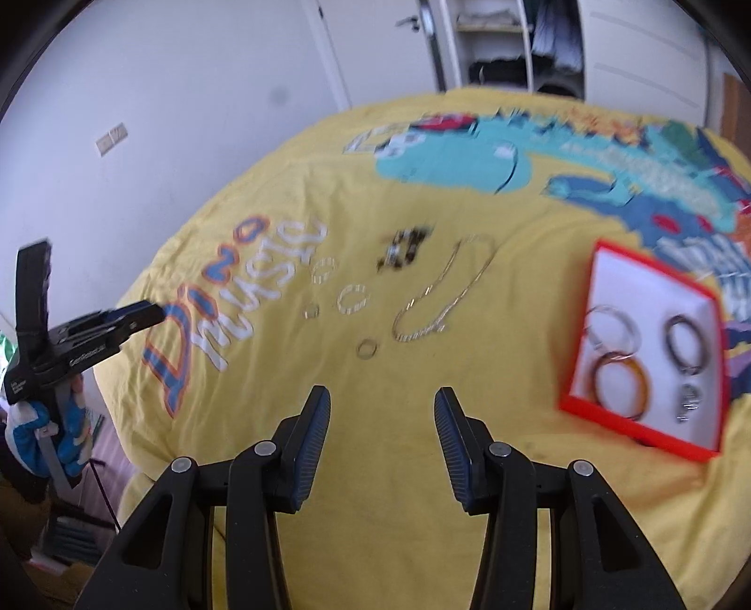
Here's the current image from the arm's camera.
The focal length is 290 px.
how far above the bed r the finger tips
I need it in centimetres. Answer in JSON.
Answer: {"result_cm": 12.3}
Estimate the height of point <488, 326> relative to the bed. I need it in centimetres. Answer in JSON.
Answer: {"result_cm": 0.0}
